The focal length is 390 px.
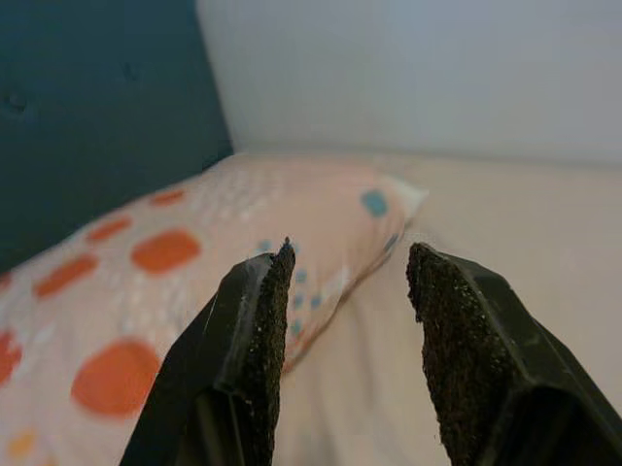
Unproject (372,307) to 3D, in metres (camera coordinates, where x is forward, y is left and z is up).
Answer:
(0.491, -0.077, -0.096)

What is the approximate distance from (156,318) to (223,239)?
0.324ft

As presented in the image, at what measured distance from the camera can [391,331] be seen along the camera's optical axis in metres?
0.456

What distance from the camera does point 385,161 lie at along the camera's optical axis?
81.7cm

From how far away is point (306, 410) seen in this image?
15.56 inches

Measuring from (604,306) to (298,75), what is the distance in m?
0.677

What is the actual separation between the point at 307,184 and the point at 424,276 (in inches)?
14.92

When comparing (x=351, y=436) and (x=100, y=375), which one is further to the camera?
(x=351, y=436)

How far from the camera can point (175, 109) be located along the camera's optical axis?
816 millimetres

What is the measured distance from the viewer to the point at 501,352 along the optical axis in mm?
62

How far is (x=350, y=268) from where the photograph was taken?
444 mm

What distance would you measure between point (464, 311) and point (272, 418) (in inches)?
1.68

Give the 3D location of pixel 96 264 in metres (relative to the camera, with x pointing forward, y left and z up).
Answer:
(0.367, 0.199, -0.032)

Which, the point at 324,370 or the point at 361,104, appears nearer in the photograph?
the point at 324,370

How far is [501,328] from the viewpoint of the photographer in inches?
2.57

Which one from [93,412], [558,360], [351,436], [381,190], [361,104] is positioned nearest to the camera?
[558,360]

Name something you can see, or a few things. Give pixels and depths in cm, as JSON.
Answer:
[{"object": "pillow", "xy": [195, 263], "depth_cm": 35.6}]

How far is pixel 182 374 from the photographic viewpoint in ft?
0.209
